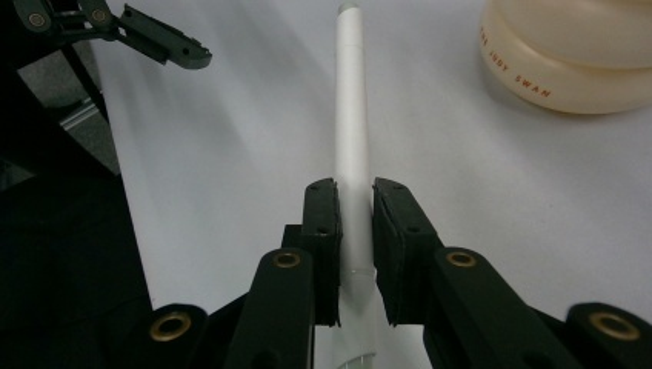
i need the depth for the white pen @ (351, 116)
Answer in a sentence. Answer: It's about 10.2cm away.
distance camera the point at (80, 16)
Tell me briefly. Answer: 14.6cm from the camera.
Distance of the point at (151, 120) from the lens? Answer in a sentence. Answer: The camera is 23.9cm from the point at (151, 120).
The point at (346, 60) vs the point at (82, 300): is the first one nearer the camera? Answer: Yes
depth from camera for the point at (445, 171)
Tell me briefly. Answer: Maybe 17.7cm.
